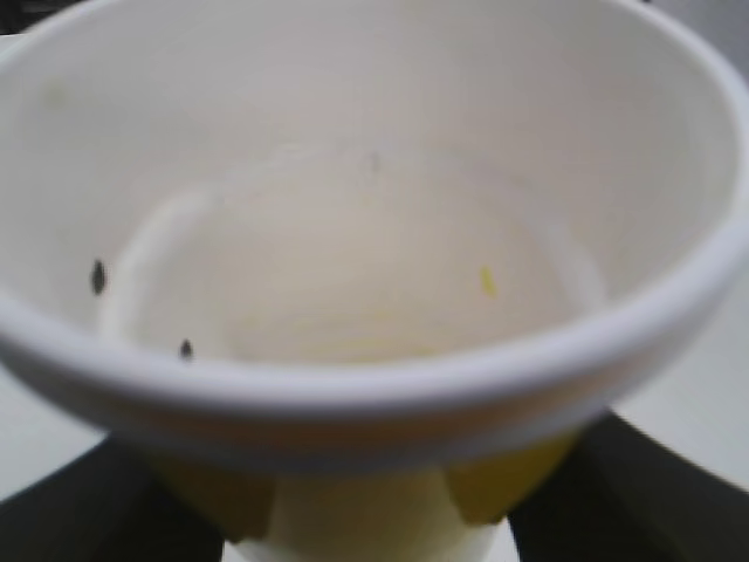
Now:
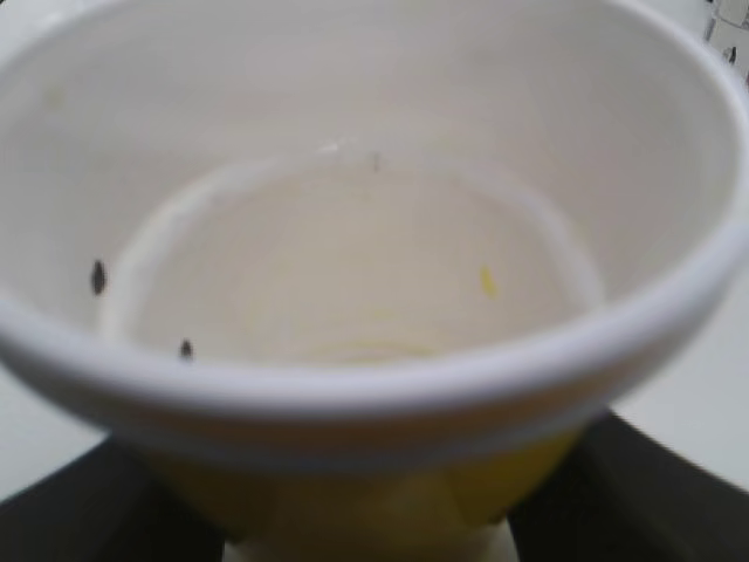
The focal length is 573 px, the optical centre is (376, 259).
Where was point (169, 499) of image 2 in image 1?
on the gripper
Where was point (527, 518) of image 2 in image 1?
on the gripper
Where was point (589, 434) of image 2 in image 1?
on the gripper
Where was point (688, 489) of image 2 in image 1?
on the gripper
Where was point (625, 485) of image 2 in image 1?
on the gripper
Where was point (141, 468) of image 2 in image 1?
on the gripper
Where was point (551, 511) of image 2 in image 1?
on the gripper
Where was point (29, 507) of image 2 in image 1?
on the gripper
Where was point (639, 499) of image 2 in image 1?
on the gripper
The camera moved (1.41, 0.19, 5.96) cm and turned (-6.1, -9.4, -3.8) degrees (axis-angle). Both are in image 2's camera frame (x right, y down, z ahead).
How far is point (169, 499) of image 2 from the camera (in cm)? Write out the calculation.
Match in image 1: it moves with the camera, so can't triangulate
Estimated depth ≈ 6.8 cm
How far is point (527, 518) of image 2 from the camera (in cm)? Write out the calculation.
Match in image 1: it moves with the camera, so can't triangulate
Estimated depth ≈ 9.0 cm
